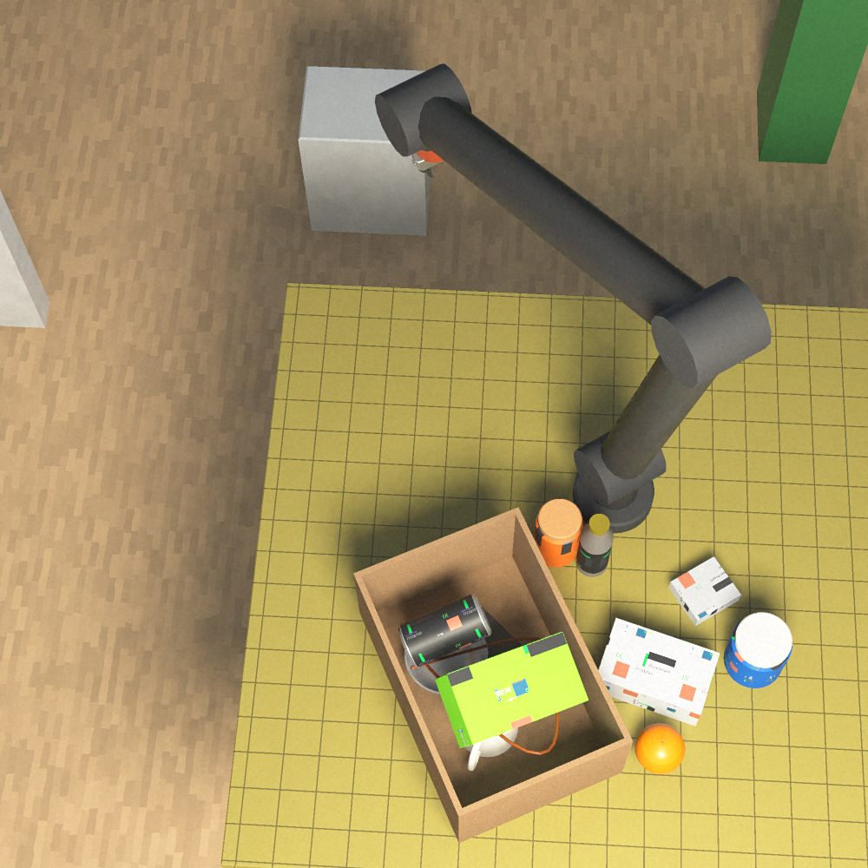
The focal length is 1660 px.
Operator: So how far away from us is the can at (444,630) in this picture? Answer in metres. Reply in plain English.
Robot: The z-distance from the camera to the can at (444,630) is 2.36 meters.
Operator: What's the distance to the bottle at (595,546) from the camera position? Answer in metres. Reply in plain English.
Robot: The range from the camera to the bottle at (595,546) is 2.46 meters.
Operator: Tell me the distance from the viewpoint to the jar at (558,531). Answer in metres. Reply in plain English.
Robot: Looking through the camera, the jar at (558,531) is about 2.47 meters away.
